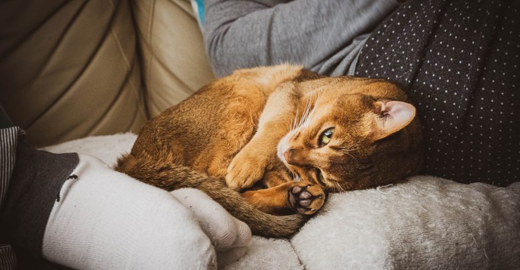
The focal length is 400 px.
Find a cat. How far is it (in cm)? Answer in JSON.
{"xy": [278, 142], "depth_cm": 40.0}
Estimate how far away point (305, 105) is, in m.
0.422
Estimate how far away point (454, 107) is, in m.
0.369
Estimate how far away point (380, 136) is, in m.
0.366
